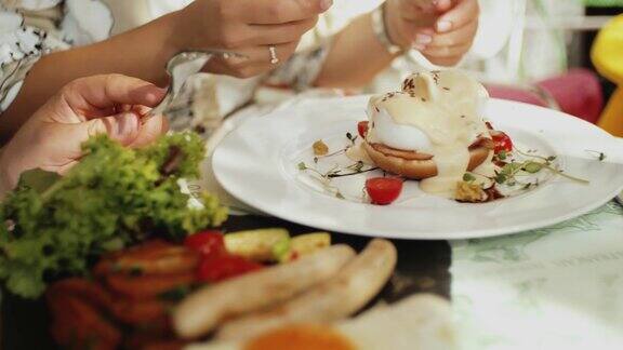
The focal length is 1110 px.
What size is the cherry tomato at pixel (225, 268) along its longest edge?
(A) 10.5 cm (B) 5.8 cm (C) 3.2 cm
(C) 3.2 cm
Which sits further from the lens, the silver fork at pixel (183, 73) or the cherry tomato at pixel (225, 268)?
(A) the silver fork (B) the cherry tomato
(A) the silver fork
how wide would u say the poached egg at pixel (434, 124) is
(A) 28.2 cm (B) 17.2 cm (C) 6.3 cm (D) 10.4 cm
(C) 6.3 cm
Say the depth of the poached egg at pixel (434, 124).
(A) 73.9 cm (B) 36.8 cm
(A) 73.9 cm
